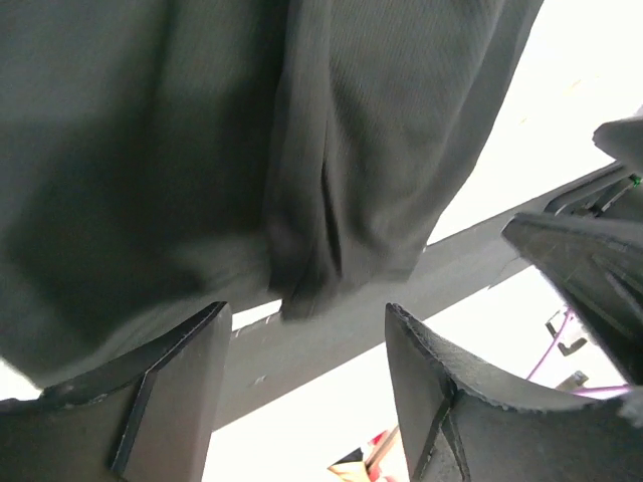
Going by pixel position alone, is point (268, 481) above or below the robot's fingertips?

below

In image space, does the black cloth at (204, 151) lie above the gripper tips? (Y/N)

Y

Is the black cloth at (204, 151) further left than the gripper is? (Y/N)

Y

